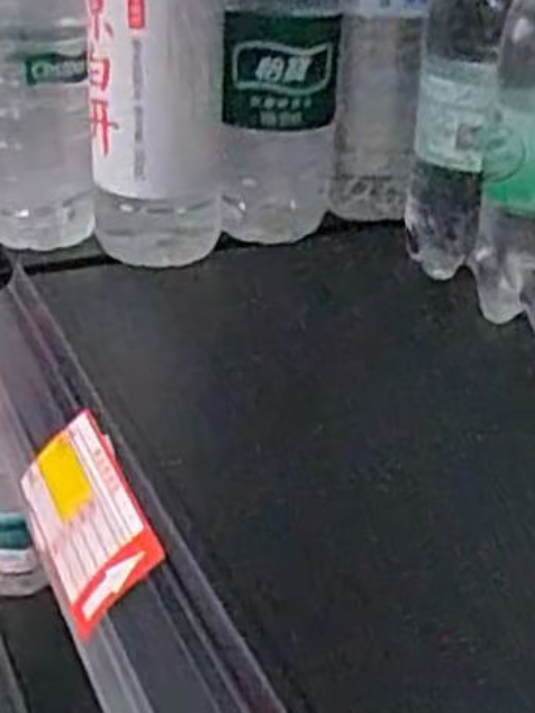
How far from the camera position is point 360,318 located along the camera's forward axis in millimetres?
571

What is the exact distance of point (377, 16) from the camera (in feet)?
1.78

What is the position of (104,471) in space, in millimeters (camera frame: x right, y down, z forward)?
(-57, 40, 388)

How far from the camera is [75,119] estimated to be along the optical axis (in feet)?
1.71

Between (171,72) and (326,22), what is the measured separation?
0.08 meters

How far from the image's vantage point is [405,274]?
0.56 meters

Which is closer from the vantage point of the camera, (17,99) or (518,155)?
(518,155)

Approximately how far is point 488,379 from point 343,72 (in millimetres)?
167

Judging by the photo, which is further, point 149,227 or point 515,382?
point 149,227

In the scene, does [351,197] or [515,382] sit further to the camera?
[351,197]

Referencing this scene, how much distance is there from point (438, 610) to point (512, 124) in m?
0.21

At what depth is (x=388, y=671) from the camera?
1.603 ft

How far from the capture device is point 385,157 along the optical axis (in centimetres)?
57.2

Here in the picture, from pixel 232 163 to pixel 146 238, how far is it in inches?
2.25

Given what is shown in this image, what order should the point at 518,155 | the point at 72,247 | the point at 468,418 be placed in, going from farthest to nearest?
the point at 72,247, the point at 468,418, the point at 518,155

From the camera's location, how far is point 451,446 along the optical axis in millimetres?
514

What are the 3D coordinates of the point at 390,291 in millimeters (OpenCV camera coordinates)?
(63, -33, 566)

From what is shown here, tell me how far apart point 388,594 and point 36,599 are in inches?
19.02

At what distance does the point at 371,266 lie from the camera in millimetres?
574

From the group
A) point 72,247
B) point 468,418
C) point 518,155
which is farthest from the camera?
point 72,247

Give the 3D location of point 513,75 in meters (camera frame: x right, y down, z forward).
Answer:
(0.103, -0.118, 0.460)

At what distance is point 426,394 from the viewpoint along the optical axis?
536 mm

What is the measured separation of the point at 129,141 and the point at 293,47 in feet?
0.30
